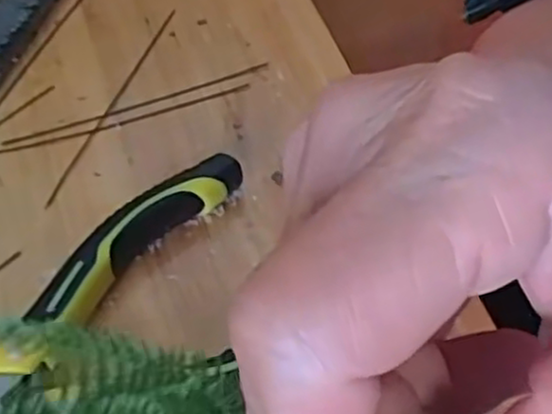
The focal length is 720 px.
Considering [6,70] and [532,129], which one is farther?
[6,70]

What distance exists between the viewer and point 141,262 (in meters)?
0.230

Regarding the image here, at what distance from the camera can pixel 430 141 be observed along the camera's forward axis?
0.316 feet

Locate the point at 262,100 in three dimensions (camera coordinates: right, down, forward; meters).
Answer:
(-0.005, -0.040, 0.265)

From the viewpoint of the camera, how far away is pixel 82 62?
0.905 feet

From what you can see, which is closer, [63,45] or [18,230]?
[18,230]

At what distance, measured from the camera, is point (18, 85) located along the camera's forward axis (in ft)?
0.879

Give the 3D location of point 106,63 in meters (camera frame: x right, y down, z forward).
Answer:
(-0.066, -0.056, 0.276)

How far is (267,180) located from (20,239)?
84mm

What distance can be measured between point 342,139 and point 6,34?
0.200 metres

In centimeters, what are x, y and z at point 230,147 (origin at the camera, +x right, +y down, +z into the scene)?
(-1.6, -2.1, 25.4)

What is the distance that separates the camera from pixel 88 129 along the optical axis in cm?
25.9

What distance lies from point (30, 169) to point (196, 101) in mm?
64

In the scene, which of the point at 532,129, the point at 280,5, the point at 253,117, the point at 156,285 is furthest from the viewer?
the point at 280,5

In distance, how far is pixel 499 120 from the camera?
3.73 inches

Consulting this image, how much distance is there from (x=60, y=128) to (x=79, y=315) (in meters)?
0.083

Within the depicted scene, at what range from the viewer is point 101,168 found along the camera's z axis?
0.818 feet

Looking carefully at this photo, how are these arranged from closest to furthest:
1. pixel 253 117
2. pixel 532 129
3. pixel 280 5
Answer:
pixel 532 129 < pixel 253 117 < pixel 280 5

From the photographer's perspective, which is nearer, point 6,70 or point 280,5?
point 6,70

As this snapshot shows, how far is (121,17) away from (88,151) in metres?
0.069

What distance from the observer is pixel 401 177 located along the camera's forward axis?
96mm

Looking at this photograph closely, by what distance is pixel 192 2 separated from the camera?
0.962 feet
